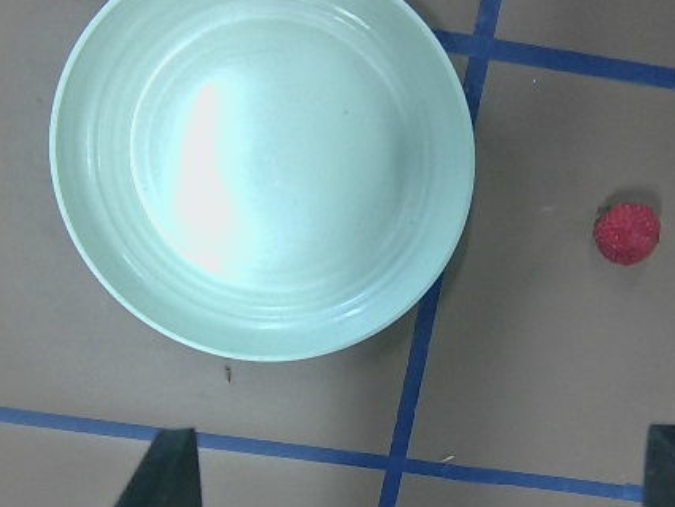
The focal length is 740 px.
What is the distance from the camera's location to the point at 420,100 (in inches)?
13.90

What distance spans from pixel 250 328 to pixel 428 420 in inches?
4.65

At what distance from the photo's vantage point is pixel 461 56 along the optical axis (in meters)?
0.359

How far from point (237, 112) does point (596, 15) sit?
178mm

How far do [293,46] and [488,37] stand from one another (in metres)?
0.094

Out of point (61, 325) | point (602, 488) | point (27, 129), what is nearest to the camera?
point (27, 129)

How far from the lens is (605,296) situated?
0.397 meters

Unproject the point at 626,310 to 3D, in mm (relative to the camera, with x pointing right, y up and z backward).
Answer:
(158, -31, -399)

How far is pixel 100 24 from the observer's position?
1.094 ft

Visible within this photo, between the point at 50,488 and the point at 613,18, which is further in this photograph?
the point at 50,488

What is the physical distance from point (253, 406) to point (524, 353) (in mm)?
156

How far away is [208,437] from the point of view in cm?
43.0

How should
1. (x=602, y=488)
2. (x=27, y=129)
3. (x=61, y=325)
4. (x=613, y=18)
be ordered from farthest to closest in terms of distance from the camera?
(x=602, y=488)
(x=61, y=325)
(x=27, y=129)
(x=613, y=18)

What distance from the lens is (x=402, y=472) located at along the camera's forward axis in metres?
0.435

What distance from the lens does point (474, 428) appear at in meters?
0.424

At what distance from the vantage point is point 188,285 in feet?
1.269

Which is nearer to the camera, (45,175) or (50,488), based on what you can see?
(45,175)

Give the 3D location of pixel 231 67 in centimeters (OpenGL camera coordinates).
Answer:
(-5.0, 8.8, -35.7)

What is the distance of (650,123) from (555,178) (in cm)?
5.4

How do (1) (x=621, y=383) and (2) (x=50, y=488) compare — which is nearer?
(1) (x=621, y=383)

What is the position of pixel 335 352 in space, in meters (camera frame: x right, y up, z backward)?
(-0.001, -0.054, -0.410)

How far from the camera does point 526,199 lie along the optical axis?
1.250 ft

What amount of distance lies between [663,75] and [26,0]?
0.307m
